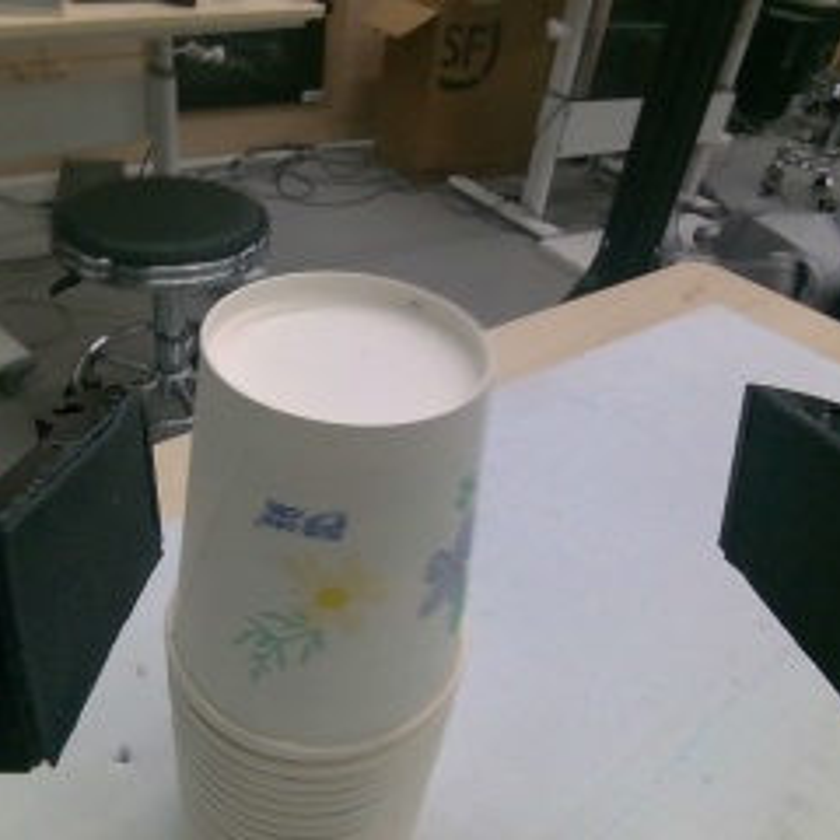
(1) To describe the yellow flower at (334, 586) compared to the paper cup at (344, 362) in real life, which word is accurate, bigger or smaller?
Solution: smaller
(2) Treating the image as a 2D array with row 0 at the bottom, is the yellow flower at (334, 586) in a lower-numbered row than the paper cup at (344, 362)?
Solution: yes
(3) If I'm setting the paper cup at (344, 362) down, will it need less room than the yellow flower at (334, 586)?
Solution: no
